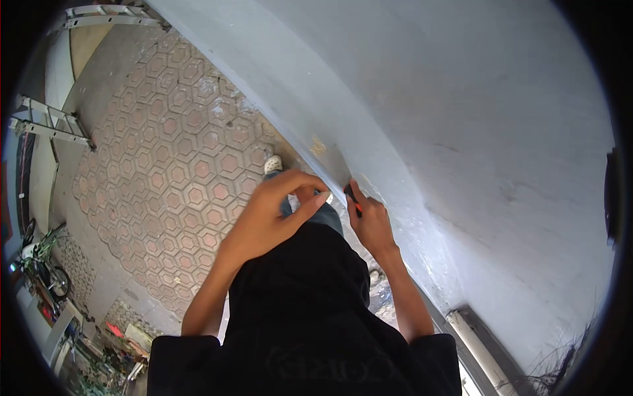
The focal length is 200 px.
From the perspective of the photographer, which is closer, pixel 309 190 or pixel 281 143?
pixel 309 190

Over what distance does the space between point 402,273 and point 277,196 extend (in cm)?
28.7

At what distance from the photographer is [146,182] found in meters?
1.145

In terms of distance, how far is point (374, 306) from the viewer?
0.672 meters

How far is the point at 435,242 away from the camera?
57.8cm

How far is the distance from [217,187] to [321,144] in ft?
3.376

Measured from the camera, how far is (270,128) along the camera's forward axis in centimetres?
118.2

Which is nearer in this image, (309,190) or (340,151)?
(309,190)

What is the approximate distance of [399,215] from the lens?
1.748 ft

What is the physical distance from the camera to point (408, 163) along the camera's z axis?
415 millimetres

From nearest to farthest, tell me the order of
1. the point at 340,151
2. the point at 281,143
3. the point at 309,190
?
the point at 309,190 < the point at 340,151 < the point at 281,143

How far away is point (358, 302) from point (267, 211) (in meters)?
0.303

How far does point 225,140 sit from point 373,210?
110.7 centimetres

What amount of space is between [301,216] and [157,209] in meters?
1.506

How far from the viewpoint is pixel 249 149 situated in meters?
1.204

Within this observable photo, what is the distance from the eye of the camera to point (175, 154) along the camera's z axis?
3.697 feet

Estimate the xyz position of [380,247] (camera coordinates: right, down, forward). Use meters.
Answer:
(0.128, 0.089, 0.356)

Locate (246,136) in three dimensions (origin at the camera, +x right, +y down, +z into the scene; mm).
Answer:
(-402, -392, 1176)

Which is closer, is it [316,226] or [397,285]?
[397,285]

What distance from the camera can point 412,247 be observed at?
23.00 inches

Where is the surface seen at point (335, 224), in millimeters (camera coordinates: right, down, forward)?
(94, 95, 776)

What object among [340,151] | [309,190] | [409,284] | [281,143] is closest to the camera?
[309,190]

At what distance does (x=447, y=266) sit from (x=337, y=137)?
2.134ft
